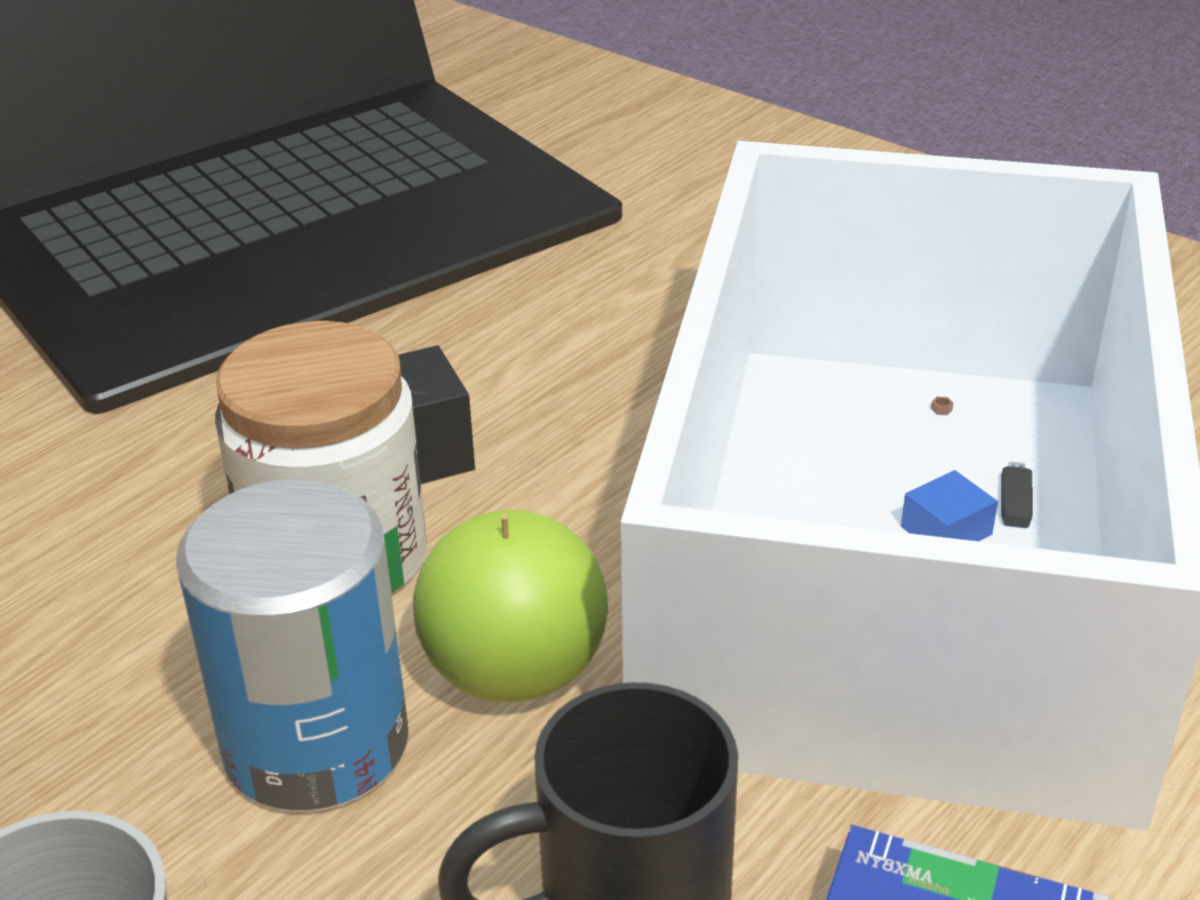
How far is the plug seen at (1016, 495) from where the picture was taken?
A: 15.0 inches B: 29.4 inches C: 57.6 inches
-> B
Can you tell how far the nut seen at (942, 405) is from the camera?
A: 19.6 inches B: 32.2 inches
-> B
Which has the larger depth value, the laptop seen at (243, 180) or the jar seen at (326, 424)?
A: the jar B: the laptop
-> B
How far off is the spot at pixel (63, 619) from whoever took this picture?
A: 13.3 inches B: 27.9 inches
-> B
